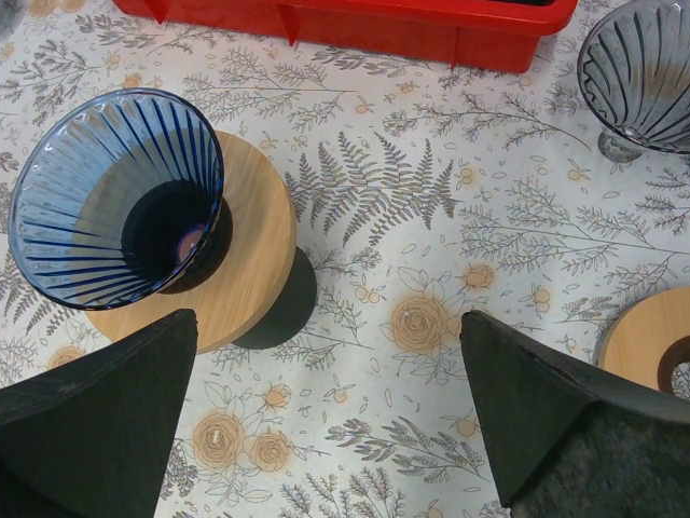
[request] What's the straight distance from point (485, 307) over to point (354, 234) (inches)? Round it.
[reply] Roughly 4 in.
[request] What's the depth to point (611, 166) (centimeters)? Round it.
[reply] Roughly 35 cm.
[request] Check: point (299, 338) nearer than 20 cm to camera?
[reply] No.
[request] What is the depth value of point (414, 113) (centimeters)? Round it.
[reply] Roughly 39 cm.
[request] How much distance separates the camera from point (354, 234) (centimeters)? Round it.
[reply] Roughly 37 cm.
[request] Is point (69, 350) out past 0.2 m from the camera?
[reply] Yes.
